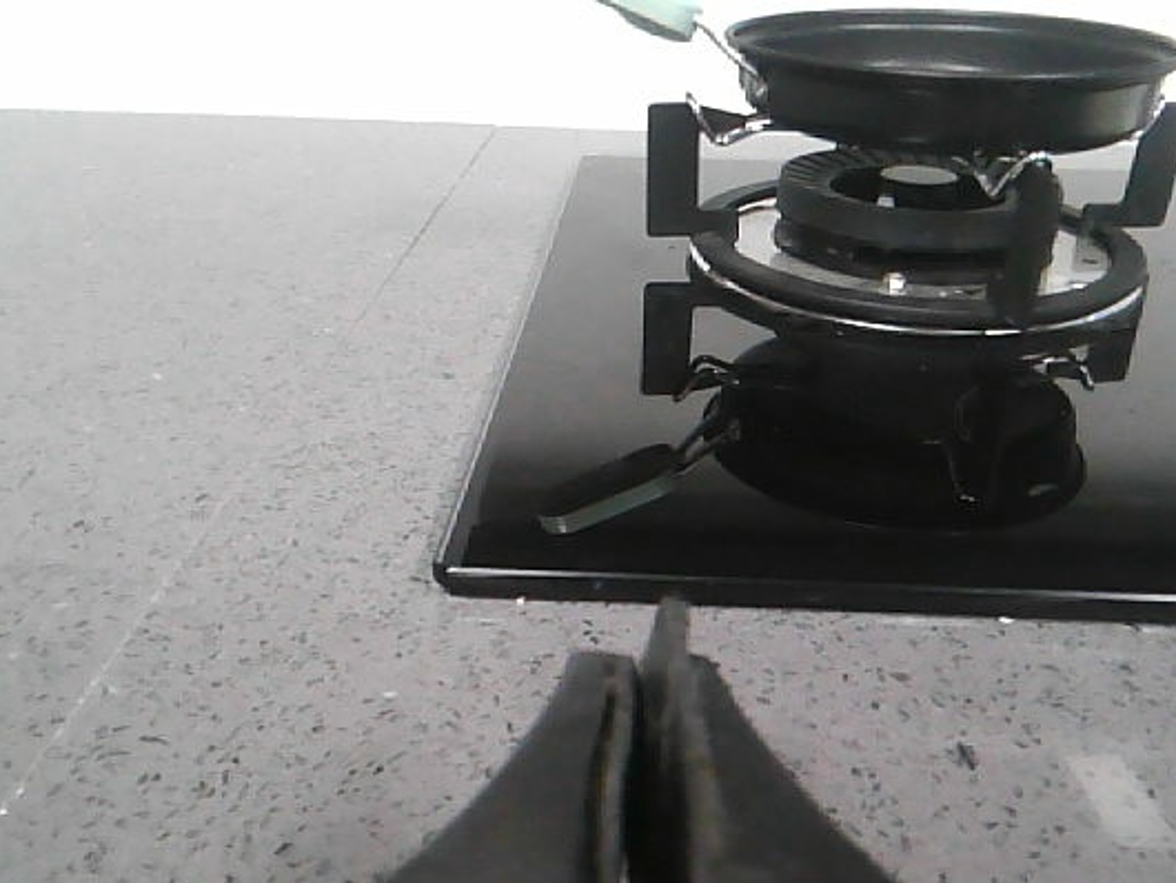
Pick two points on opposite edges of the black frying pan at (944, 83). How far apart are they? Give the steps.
Physical size ~ 13.2 cm
Edges: (760, 75), (1159, 89)
Size in pixels = sqrt((1159 - 760)**2 + (89 - 75)**2) = 399 px
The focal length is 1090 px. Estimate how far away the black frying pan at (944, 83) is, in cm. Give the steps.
Depth = focal length * physical size / size in pixels = 1090 * 13.2 / 399 = 36.1 cm
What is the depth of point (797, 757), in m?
0.202
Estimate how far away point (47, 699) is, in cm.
21.1
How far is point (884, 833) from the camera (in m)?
0.187
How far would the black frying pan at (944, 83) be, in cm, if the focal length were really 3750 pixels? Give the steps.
Depth = focal length * physical size / size in pixels = 3750 * 13.2 / 399 = 124.1 cm
